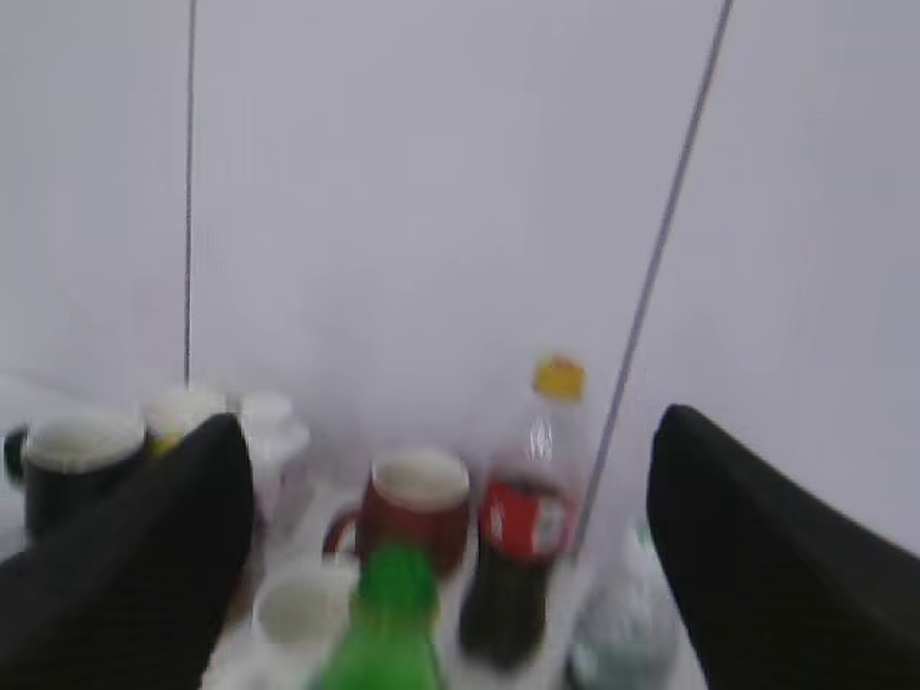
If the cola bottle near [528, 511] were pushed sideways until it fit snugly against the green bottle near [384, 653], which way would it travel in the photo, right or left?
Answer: left
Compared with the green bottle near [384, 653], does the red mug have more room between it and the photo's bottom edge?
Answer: yes
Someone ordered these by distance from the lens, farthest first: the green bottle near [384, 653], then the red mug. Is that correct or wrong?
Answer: wrong
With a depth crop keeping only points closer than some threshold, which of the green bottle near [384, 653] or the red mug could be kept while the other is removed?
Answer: the green bottle
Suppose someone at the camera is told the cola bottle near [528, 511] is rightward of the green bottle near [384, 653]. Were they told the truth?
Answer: yes
